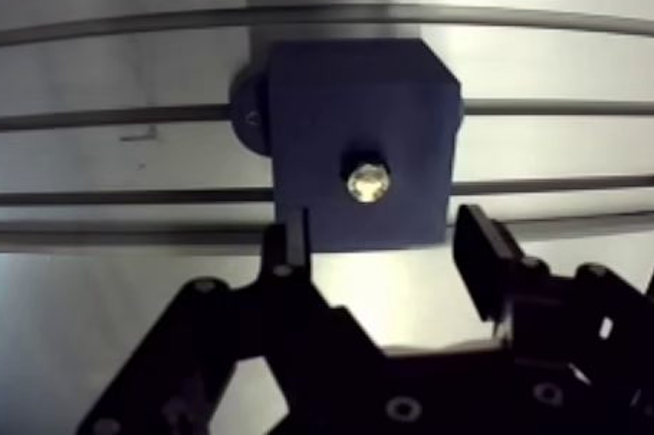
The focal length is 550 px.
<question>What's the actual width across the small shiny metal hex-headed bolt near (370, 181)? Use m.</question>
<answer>0.017m</answer>
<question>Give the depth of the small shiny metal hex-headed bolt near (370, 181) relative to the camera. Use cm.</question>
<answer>I'd say 21.2cm.</answer>
